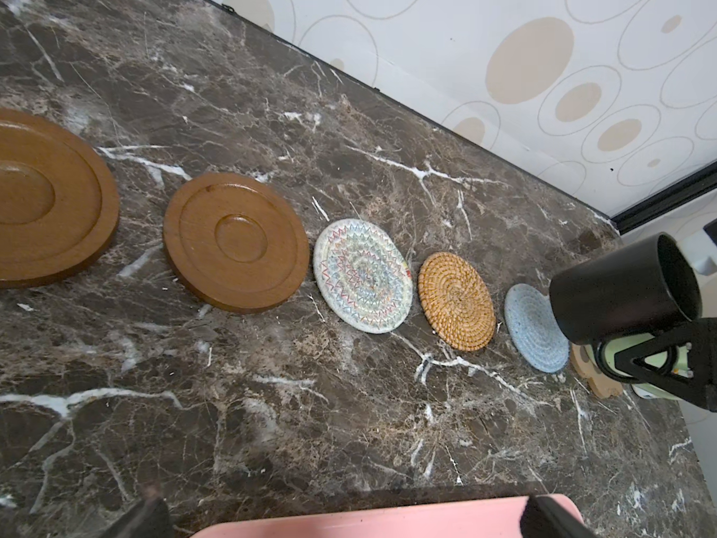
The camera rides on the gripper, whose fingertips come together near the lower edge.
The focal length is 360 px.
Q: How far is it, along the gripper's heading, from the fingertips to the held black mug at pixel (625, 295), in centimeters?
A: 23.6
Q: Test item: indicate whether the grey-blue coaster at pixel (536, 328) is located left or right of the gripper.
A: right
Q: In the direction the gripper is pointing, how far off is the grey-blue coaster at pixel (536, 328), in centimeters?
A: 31.7
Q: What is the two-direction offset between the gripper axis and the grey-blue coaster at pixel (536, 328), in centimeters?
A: 23.5 right; 11.8 down
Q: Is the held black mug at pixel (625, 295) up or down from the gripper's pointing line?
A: down
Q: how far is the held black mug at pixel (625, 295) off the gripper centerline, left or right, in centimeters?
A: 25.9 right
